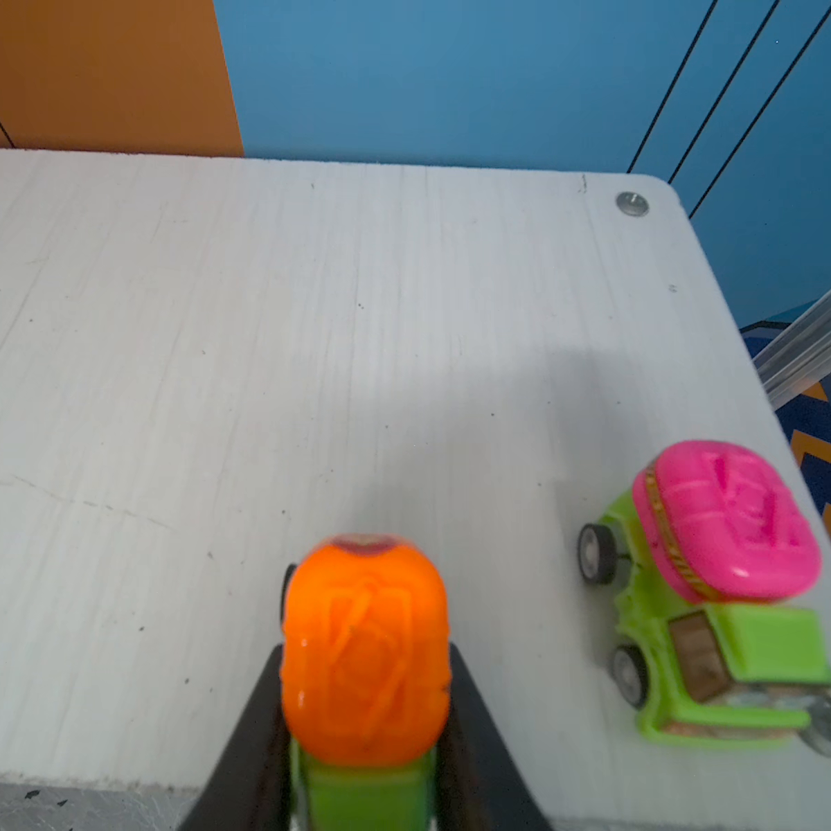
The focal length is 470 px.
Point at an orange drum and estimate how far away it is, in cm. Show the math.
Pixel: (336, 711)
Opposite edges: (284, 650), (449, 650)
Size in the image = 449 - 284 = 165 px
Actual size ≈ 2.5 cm
Distance = focal length * actual size / size in the image = 470 * 2.5 / 165 = 7.1 cm
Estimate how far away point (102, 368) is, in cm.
14.4
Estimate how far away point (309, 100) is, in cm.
35.5
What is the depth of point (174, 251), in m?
0.169
